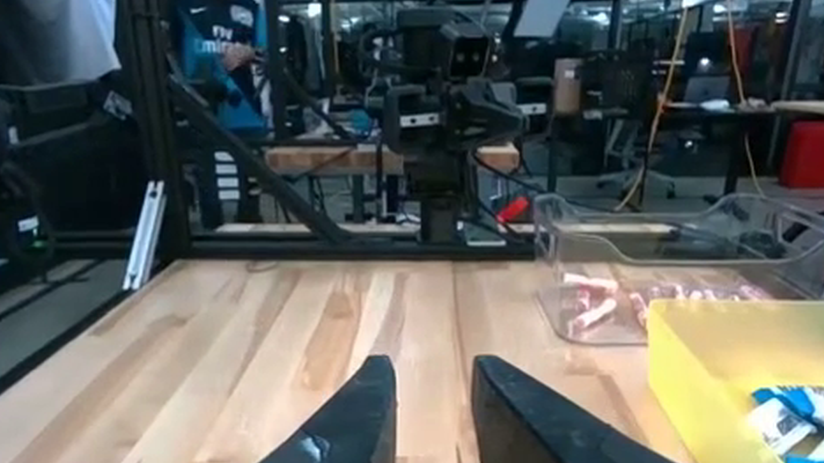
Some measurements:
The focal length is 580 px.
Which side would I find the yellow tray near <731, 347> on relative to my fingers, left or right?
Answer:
right
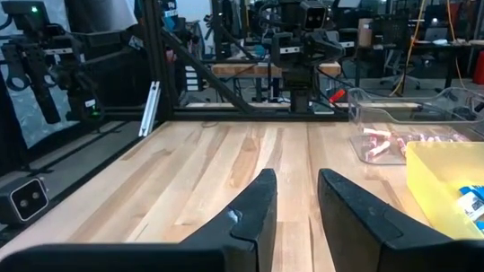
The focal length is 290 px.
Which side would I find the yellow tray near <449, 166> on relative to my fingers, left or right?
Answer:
right
